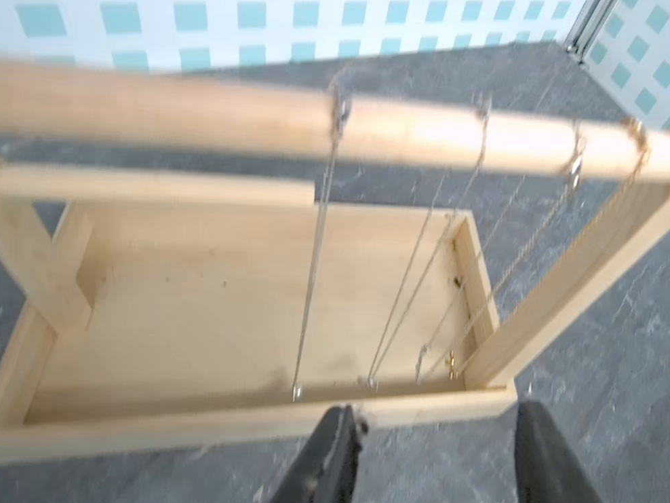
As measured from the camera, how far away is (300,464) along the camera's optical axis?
84 mm

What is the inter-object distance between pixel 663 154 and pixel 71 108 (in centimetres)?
17.6

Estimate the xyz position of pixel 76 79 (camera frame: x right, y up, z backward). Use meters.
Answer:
(-0.060, 0.039, -0.118)

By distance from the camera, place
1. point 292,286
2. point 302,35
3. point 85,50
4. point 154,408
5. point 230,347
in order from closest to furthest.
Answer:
point 154,408
point 230,347
point 292,286
point 85,50
point 302,35

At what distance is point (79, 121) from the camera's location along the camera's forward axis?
4.73 inches

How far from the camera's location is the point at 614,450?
1.100ft

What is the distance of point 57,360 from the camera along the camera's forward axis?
0.333 meters

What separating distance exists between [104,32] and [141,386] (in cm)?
32.3

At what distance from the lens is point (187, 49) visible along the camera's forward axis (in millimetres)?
503

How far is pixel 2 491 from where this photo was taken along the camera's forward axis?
300mm

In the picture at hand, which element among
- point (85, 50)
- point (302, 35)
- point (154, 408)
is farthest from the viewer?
point (302, 35)

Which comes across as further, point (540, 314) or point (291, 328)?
point (291, 328)

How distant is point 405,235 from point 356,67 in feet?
0.786

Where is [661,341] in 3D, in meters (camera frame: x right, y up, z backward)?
(0.304, -0.080, -0.388)

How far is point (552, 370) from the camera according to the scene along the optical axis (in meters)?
0.364

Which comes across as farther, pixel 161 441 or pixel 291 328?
pixel 291 328

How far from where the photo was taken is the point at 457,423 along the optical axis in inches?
13.23

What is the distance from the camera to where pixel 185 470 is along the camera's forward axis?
31.0cm

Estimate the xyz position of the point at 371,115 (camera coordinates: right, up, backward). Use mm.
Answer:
(11, 36, -124)

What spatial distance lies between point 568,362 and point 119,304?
13.50 inches

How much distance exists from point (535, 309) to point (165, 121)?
20.8 centimetres

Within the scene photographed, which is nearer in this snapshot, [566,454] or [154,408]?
[566,454]

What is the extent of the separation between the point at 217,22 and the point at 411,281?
330mm
